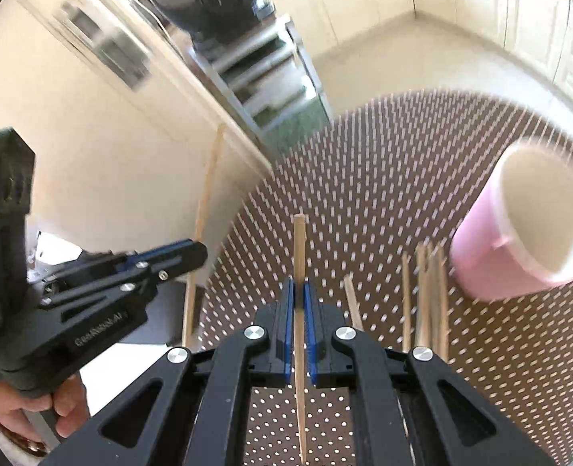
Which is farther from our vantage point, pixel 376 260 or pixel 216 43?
pixel 216 43

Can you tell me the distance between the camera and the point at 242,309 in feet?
0.824

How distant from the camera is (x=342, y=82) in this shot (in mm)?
1135

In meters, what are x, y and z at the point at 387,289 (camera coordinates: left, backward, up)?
(-0.087, -0.198, -0.050)

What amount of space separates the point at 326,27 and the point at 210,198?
147.8cm

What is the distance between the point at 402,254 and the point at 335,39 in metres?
1.626

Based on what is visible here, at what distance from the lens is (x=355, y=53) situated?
1175 mm

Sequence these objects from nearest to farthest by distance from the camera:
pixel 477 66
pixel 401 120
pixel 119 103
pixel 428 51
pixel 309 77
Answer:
pixel 119 103 < pixel 401 120 < pixel 309 77 < pixel 477 66 < pixel 428 51

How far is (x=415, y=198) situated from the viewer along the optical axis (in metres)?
0.208

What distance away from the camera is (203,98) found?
23.1 centimetres

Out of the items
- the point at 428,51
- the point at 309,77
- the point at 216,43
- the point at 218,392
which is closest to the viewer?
the point at 218,392

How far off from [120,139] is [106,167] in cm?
3.4

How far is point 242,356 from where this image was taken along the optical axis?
0.065 m

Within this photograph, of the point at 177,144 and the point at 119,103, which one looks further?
the point at 177,144

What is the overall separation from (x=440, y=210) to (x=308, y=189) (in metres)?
0.138

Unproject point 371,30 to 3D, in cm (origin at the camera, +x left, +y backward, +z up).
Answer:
(-57.7, -119.8, 139.9)

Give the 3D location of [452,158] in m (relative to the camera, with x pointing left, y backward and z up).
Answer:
(-0.168, -0.200, 0.075)

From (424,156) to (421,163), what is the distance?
0.033 feet

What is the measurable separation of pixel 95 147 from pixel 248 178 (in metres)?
0.221

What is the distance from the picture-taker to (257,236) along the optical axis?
26.9 centimetres

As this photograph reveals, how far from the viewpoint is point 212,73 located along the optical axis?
0.558 meters

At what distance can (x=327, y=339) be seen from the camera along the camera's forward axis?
0.251 ft

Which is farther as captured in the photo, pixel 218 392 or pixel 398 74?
pixel 398 74
